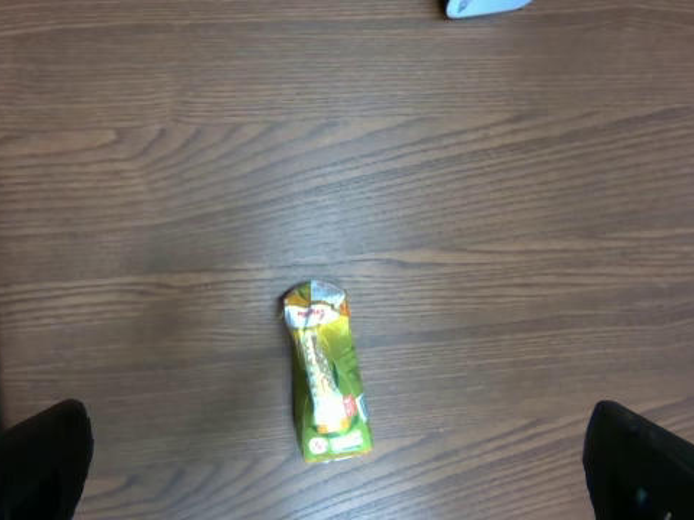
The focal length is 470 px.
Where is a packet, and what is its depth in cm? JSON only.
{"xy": [330, 406], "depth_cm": 35.7}
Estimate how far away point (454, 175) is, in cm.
42.6
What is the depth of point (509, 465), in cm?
42.5
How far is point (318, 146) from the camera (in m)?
0.410
